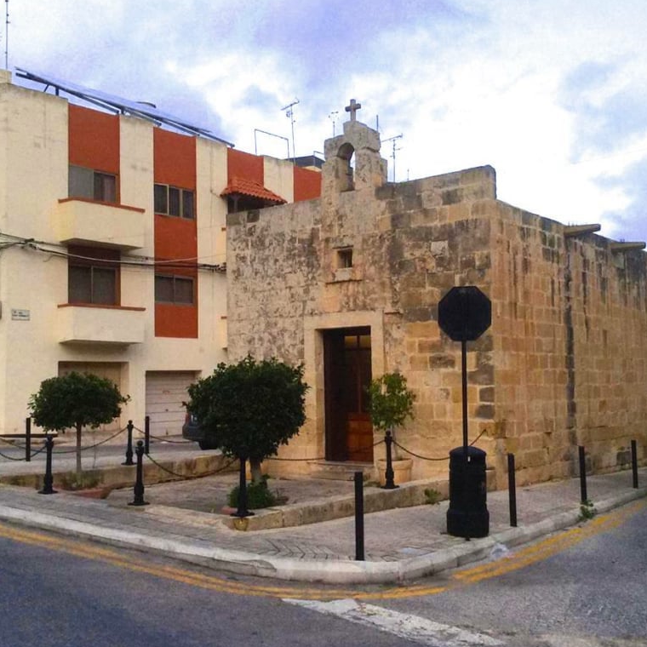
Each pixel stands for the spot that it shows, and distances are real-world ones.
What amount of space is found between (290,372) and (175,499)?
3089 mm

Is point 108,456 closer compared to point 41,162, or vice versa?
point 108,456

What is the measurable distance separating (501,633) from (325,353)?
8.94m

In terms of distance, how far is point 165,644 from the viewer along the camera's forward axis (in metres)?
5.26

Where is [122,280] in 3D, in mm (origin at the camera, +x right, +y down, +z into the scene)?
(-6691, -1429, 26400)

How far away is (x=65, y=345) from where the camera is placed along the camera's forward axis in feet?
81.5

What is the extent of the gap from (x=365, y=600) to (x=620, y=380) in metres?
11.6

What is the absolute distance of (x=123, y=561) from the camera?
7795 millimetres

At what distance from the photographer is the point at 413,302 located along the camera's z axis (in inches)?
520

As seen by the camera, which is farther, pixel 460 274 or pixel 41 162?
pixel 41 162

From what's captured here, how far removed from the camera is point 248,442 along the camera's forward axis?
33.3ft

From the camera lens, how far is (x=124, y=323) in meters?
25.6

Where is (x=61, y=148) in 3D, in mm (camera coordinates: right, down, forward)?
(-8193, -5476, 24919)

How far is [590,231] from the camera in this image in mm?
14775

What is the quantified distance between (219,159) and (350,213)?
55.1ft

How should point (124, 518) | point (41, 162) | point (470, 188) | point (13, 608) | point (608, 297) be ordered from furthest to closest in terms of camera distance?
point (41, 162) → point (608, 297) → point (470, 188) → point (124, 518) → point (13, 608)

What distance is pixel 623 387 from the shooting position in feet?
54.8

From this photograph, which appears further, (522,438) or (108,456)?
(108,456)

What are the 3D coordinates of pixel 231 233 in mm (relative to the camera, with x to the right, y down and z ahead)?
(-1860, -1809, 15982)

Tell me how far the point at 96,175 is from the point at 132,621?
2219cm

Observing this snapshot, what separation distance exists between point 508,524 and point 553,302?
18.7 feet

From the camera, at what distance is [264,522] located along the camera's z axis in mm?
9231

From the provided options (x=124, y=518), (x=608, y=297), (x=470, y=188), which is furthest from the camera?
(x=608, y=297)
